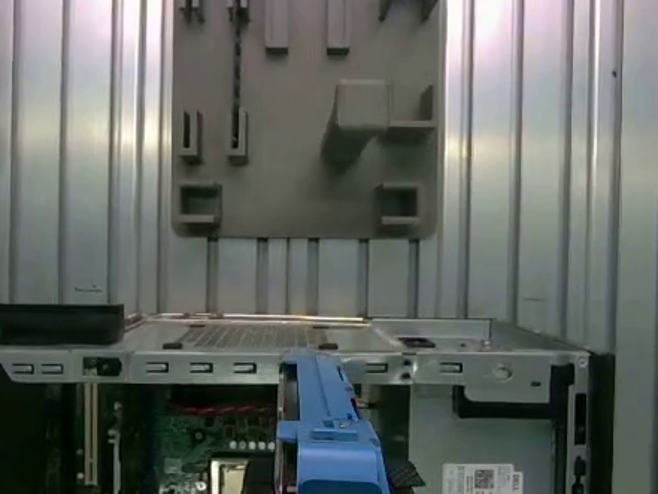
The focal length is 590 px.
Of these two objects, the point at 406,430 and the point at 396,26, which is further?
the point at 396,26

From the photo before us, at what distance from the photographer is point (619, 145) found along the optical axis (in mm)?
490

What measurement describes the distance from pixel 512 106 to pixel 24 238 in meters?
0.404

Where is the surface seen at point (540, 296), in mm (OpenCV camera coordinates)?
(168, 39, 480)

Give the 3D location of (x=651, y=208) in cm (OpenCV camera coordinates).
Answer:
(25.7, -3.1, 48.8)

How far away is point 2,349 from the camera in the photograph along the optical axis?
0.941ft

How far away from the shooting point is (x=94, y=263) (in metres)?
0.459

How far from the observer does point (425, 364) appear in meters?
0.301

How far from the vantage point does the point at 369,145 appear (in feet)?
1.534

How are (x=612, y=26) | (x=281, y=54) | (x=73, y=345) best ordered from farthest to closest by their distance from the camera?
1. (x=612, y=26)
2. (x=281, y=54)
3. (x=73, y=345)

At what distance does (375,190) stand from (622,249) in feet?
0.670

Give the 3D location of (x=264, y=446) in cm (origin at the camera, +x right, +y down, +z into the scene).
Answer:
(-4.9, 15.2, 44.2)

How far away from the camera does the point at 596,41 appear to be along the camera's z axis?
490 millimetres

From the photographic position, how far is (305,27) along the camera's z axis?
1.512ft

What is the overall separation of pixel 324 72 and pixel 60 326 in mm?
273

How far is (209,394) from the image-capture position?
0.446 m

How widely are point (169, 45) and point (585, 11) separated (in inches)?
13.15

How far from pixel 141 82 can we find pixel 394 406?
0.322 meters

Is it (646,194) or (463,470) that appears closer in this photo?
(463,470)

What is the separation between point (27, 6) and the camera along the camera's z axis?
0.460 m

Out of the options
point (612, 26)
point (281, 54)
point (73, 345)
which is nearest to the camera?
point (73, 345)

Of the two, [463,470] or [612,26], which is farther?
[612,26]

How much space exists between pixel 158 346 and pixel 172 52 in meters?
0.265
